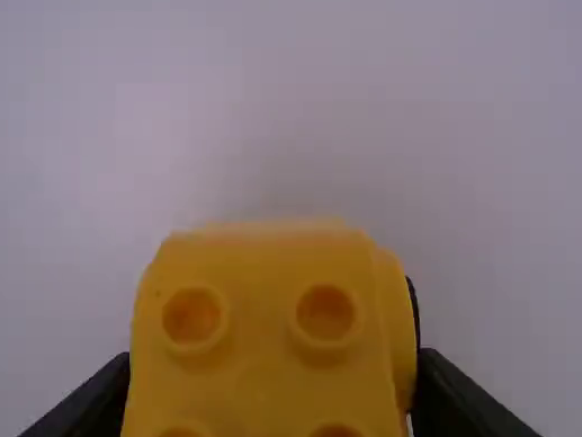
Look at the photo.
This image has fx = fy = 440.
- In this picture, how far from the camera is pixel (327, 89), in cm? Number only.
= 16.2
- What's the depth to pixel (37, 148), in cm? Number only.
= 15.4
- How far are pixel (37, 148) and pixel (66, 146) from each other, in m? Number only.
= 0.010
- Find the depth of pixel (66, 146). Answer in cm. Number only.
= 15.5
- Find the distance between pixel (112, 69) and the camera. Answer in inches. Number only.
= 6.1
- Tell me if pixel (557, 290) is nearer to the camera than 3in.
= Nope
